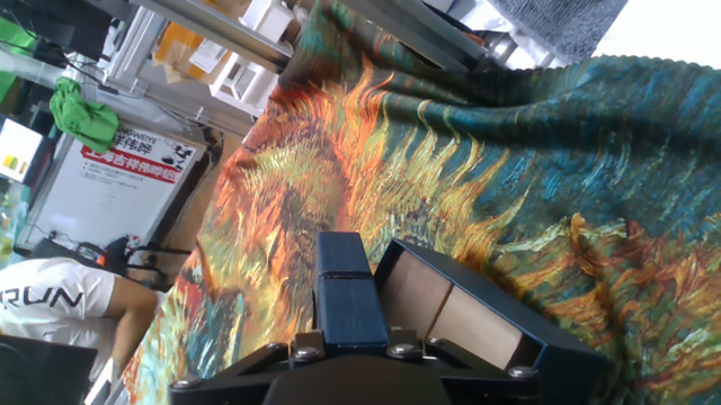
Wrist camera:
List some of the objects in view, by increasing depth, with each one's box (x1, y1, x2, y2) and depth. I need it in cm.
1. colorful patterned cloth: [125, 2, 721, 404], 35.6 cm
2. open dark blue box: [374, 240, 606, 404], 36.3 cm
3. white plastic bin: [210, 0, 294, 116], 178.9 cm
4. green cloth: [50, 78, 119, 153], 267.4 cm
5. whiteboard: [20, 124, 204, 248], 300.2 cm

